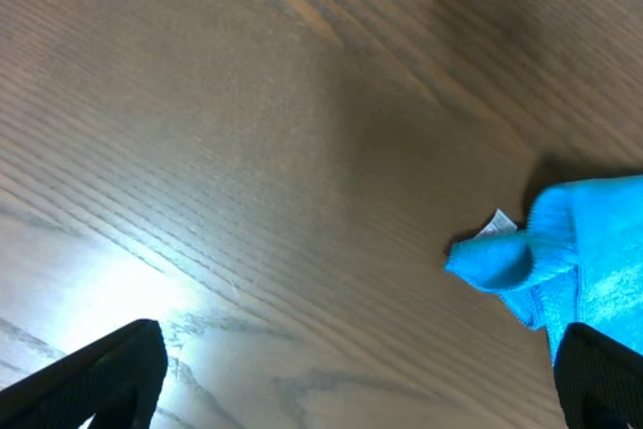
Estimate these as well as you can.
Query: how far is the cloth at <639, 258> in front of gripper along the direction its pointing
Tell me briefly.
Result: The gripper's remaining advance to be level with the cloth at <639, 258> is 0.190 m.
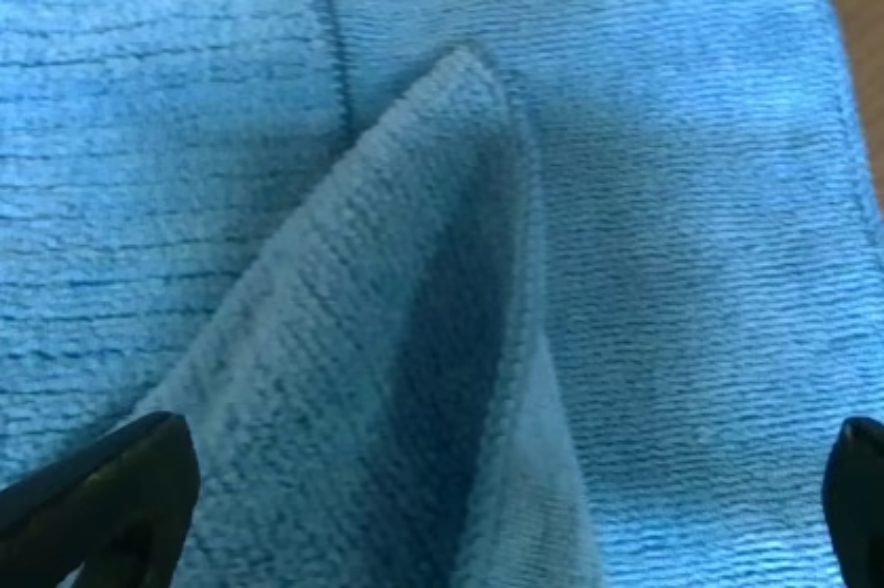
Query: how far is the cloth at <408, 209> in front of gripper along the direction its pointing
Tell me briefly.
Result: The gripper's remaining advance to be level with the cloth at <408, 209> is 0.052 m.
